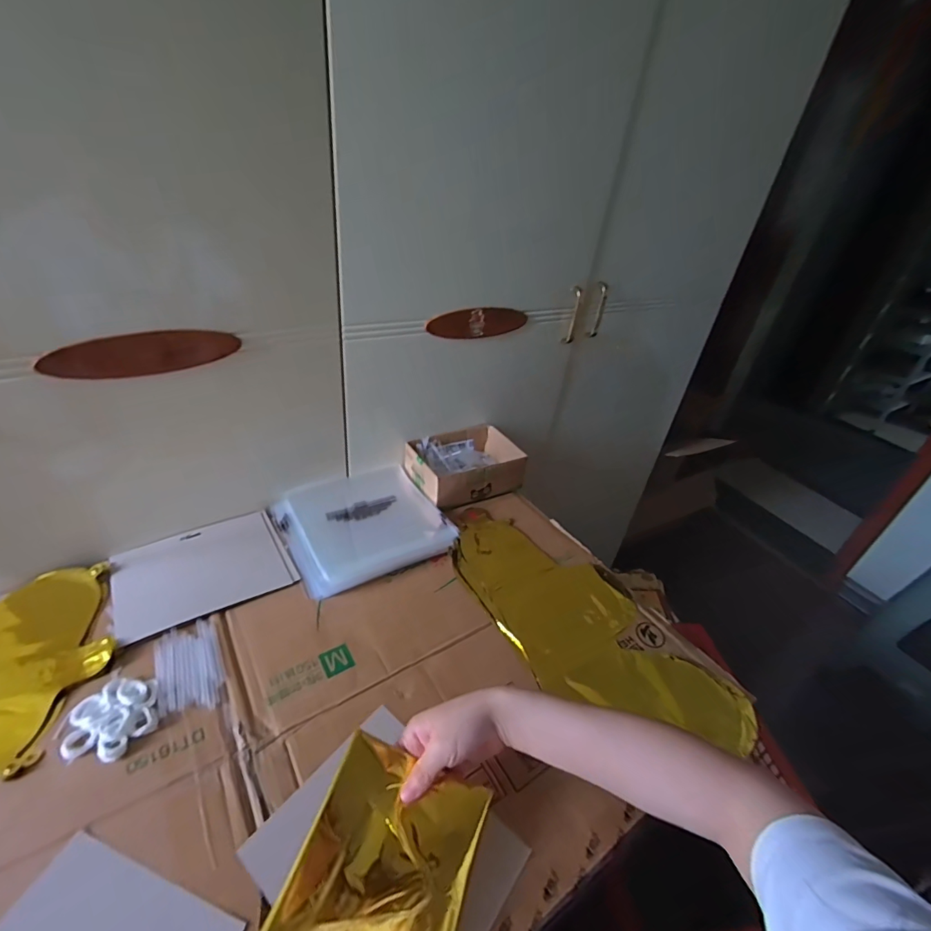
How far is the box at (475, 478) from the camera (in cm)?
81.3
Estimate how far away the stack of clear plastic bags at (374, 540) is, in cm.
70.4
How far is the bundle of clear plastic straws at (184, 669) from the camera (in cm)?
50.5
